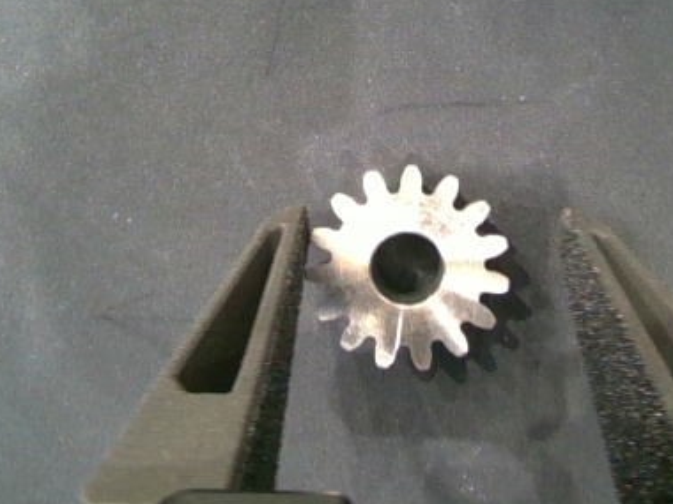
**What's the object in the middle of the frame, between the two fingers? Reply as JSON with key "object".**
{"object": "metal gear"}

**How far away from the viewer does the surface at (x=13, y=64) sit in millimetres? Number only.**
148

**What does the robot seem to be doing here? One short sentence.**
It seems to be lining up its open gripper to pick up a small metal gear.

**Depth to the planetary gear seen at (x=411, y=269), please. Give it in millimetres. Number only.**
128

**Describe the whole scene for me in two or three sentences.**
A silver toothed gear with a round center hole lies flat on a dark grey surface. Two dark gripper fingers reach in from the left and right, open on either side of it. The surface has a few faint scratches and specks, and nothing else is sitting on it.

